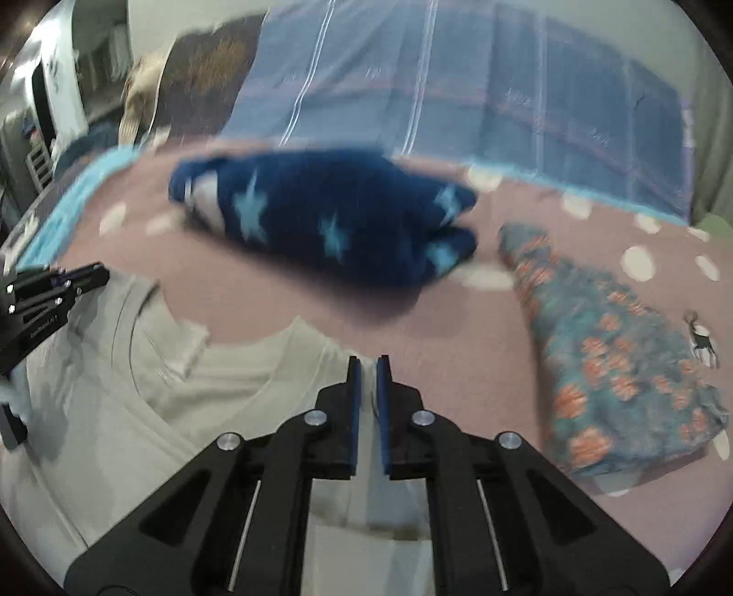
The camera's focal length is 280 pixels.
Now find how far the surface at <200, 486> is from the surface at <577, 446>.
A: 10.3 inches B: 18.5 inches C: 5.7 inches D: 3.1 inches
C
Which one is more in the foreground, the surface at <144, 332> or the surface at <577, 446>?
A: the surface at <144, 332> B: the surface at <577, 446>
B
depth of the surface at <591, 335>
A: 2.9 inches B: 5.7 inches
B
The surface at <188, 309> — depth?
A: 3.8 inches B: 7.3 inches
B
